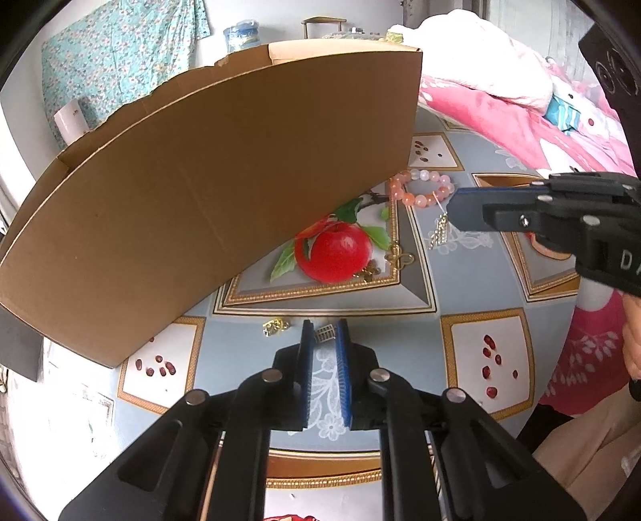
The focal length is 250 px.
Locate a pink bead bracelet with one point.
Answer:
(421, 188)

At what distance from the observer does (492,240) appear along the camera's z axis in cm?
14.8

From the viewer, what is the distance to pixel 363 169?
0.528 ft

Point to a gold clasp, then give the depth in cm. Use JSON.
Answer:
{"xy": [399, 259], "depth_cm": 14.8}

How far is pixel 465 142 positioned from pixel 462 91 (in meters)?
0.176

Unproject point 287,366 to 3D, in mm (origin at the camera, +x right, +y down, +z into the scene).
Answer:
(-12, 35, 84)

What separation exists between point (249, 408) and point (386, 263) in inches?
4.49

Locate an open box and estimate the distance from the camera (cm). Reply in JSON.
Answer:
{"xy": [200, 192], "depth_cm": 9.5}

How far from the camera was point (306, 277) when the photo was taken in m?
0.146

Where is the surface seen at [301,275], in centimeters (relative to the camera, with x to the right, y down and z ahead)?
(-1.1, 0.3, 14.7)

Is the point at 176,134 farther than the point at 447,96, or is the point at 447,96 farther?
the point at 447,96

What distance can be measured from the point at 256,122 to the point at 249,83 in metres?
0.019

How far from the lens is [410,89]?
0.425ft

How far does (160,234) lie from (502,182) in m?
0.266

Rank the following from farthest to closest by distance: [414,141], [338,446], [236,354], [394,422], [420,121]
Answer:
[420,121] → [414,141] → [236,354] → [338,446] → [394,422]

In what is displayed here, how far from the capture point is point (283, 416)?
2.60 inches

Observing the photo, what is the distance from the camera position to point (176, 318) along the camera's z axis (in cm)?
13.5

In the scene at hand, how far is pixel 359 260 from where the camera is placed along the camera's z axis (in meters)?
0.150

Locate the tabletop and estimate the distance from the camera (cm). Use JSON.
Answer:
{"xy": [401, 333], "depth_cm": 12.2}

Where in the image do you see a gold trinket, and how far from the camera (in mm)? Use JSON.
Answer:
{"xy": [275, 327], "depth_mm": 129}

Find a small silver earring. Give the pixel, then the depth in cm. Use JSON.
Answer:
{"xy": [325, 333], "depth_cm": 12.6}

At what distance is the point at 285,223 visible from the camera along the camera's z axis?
0.148 metres

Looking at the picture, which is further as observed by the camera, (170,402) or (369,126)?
(369,126)
